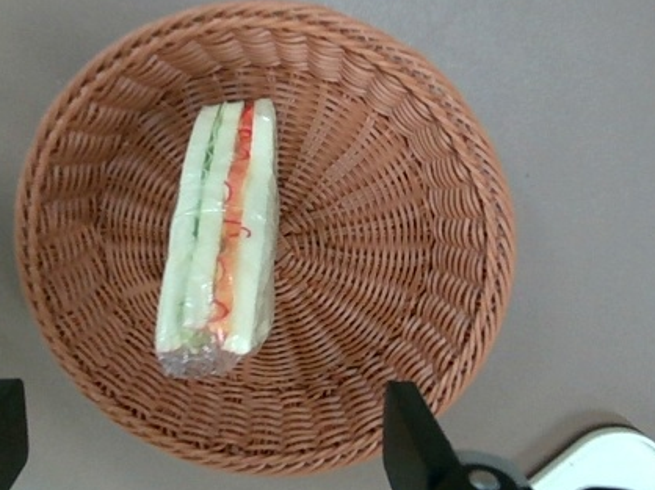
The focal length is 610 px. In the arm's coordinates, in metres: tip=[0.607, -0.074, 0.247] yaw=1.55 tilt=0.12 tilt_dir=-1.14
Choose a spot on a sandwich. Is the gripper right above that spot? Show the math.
Sandwich: pixel (220, 235)
Spot straight below the gripper: (260, 232)
Error right in the picture ≈ -0.020 m
Error up in the picture ≈ -0.001 m
Picture right, in the arm's axes = (cos(yaw), sin(yaw)) = (cos(1.55), sin(1.55)) = (0.021, 1.000)
Picture up, in the arm's axes = (-sin(yaw), cos(yaw)) = (-1.000, 0.021)
Move = error right × picture right + error up × picture up = -0.020 × (0.021, 1.000) + (-0.001) × (-1.000, 0.021) = (0.001, -0.020) m
Goal = tip + move = (0.607, -0.074) + (0.001, -0.020) = (0.608, -0.094) m
Length of the move = √(0.001² + (-0.020)²) = 0.02002 m
Lined up (within 0.02 m)? 0.02002 ≥ 0.02, so no
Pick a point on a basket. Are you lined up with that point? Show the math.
Basket: pixel (406, 281)
Spot straight below the gripper: (260, 232)
Error right in the picture ≈ 0.086 m
Error up in the picture ≈ -0.053 m
Picture right, in the arm's axes = (cos(yaw), sin(yaw)) = (cos(1.55), sin(1.55)) = (0.021, 1.000)
Picture up, in the arm's axes = (-sin(yaw), cos(yaw)) = (-1.000, 0.021)
Move = error right × picture right + error up × picture up = 0.086 × (0.021, 1.000) + (-0.053) × (-1.000, 0.021) = (0.055, 0.085) m
Goal = tip + move = (0.607, -0.074) + (0.055, 0.085) = (0.662, 0.011) m
Length of the move = √(0.055² + 0.085²) = 0.101 m
Lined up (within 0.02 m)? 0.101 ≥ 0.02, so no
